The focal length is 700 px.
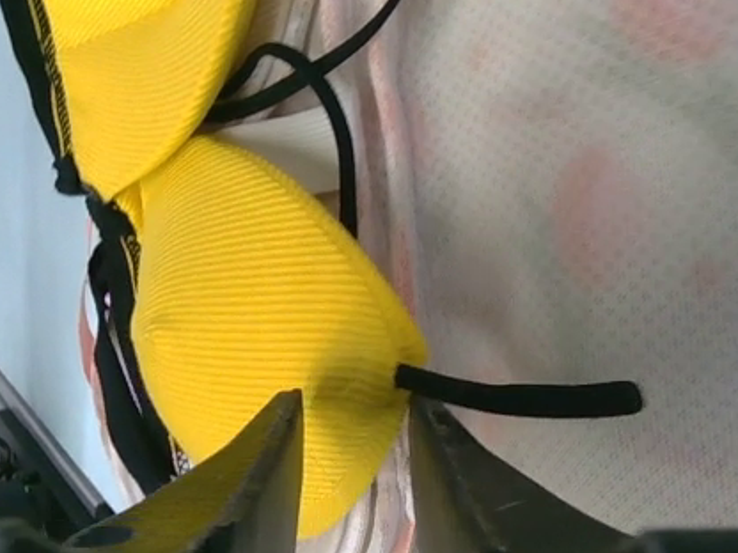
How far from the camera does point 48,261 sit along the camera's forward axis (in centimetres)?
38.6

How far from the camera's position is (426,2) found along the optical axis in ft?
0.56

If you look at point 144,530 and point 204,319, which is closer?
point 144,530

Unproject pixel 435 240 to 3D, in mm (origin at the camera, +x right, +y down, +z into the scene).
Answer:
(16, -9, 174)

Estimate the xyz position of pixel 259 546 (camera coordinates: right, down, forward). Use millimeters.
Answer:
(-14, 33, 83)

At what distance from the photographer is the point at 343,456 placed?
16.0 cm

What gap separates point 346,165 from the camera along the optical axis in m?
0.17

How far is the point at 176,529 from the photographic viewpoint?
0.07 metres

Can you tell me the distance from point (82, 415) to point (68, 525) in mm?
64

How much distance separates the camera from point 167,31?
0.639ft

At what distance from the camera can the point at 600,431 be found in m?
0.15

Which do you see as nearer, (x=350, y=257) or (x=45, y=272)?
(x=350, y=257)

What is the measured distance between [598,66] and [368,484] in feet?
0.35

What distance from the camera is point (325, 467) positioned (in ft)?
0.53

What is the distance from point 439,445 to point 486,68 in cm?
9.3

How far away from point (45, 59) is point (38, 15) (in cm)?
1.4

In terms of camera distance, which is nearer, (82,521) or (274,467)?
(274,467)

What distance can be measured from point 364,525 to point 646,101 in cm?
12.2

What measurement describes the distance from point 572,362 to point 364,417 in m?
0.05

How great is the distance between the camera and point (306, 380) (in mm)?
159

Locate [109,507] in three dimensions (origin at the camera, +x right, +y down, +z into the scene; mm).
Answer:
(-139, 122, 360)

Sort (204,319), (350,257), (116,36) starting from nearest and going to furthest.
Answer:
(350,257)
(204,319)
(116,36)

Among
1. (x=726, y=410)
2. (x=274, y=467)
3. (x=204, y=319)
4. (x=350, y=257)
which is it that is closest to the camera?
(x=274, y=467)
